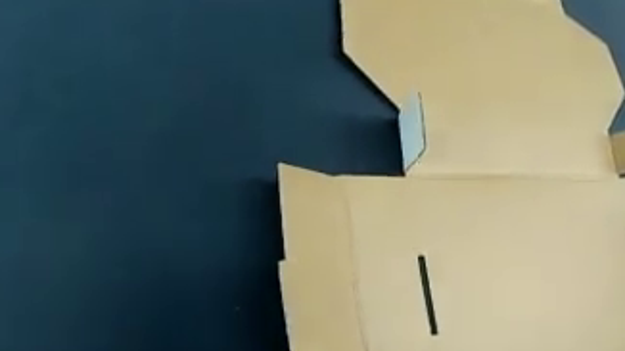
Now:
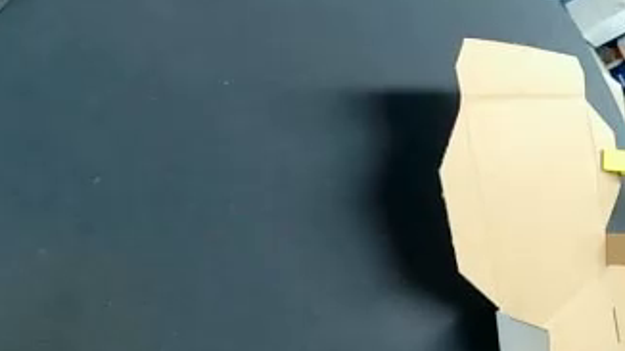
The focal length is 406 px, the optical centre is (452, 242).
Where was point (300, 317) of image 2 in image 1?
[225, 60]
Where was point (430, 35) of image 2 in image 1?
out of view
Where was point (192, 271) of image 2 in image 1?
[164, 14]
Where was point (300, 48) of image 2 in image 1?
out of view
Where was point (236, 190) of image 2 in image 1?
out of view
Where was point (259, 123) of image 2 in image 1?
out of view
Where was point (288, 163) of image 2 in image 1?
out of view
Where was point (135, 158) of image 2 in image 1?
out of view
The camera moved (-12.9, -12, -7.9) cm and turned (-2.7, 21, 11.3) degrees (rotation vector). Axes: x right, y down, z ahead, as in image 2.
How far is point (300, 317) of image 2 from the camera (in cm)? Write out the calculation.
Same point in image 1: (225, 60)
Lens distortion: too large to triangulate
Depth by eye ≈ 20.4 cm
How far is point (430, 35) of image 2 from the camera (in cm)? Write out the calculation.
Same point in image 1: out of view, so can't triangulate
Depth by eye ≈ 36.5 cm
